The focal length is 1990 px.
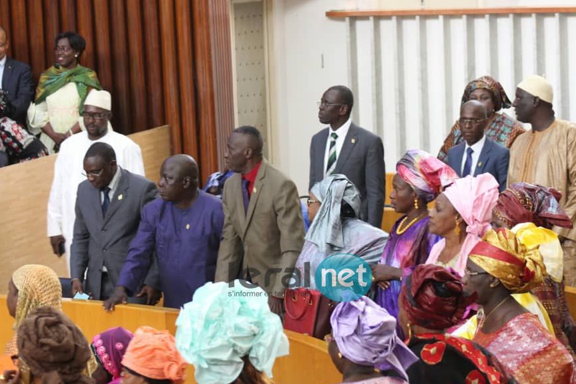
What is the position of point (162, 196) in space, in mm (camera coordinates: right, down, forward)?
(-721, 23, 11422)

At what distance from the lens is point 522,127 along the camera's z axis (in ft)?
48.4

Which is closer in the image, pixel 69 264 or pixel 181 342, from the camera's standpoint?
pixel 181 342

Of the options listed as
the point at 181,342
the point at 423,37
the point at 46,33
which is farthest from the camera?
the point at 423,37

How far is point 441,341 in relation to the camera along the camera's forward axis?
6.66m

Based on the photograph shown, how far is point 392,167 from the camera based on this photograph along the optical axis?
22.9 metres

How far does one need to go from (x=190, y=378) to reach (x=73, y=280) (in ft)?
6.16

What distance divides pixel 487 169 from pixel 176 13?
5421 millimetres

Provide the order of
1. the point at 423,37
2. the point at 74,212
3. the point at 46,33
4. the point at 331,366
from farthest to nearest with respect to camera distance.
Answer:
the point at 423,37 > the point at 46,33 > the point at 74,212 > the point at 331,366

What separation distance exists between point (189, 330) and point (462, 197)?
11.1ft

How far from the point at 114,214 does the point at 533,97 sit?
3.00m

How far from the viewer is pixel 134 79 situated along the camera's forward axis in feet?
60.4

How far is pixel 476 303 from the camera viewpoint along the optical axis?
24.9 feet

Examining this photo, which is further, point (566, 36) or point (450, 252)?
point (566, 36)

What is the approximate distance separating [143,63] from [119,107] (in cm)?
50

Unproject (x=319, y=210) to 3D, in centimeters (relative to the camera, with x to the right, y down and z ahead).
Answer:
(17, 10, 1101)

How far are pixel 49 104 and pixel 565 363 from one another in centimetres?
1040

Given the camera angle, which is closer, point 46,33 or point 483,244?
point 483,244

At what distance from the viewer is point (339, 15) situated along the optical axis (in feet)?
76.4

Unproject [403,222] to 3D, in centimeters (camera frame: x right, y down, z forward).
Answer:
(60, 16, 1040)

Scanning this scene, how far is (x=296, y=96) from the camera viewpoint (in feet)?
79.4

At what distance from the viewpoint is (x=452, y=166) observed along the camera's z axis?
13.7 m

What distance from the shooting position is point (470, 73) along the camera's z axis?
2161 centimetres
